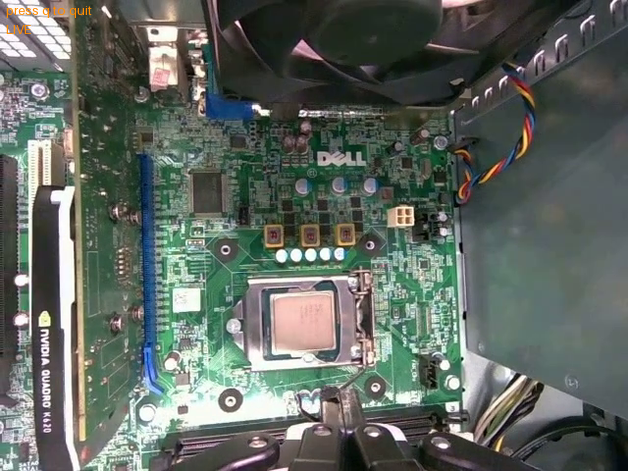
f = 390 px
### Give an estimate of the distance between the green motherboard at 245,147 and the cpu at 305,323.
9.4 centimetres

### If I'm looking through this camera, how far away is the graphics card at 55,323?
11.7 centimetres

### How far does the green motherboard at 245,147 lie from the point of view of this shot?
19.9 centimetres

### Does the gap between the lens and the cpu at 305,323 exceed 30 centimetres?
nope

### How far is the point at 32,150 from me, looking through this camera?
16.8 centimetres

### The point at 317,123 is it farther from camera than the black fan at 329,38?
yep

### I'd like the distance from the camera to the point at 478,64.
13.4 centimetres

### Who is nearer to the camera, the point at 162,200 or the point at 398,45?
the point at 398,45

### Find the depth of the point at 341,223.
19.9 centimetres

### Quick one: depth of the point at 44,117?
18.4 centimetres

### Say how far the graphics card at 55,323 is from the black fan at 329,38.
11.7 centimetres

